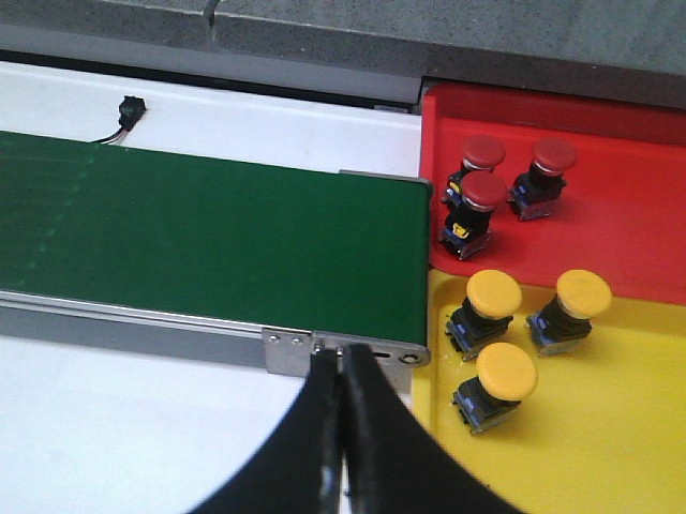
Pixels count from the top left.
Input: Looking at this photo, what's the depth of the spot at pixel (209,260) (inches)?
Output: 15 inches
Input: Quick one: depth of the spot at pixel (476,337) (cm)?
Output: 39 centimeters
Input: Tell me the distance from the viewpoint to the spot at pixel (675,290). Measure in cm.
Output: 47 centimeters
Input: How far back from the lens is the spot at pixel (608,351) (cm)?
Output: 43 centimeters
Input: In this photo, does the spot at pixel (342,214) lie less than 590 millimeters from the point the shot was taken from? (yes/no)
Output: yes
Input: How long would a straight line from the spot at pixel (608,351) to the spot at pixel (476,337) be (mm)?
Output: 122 millimeters
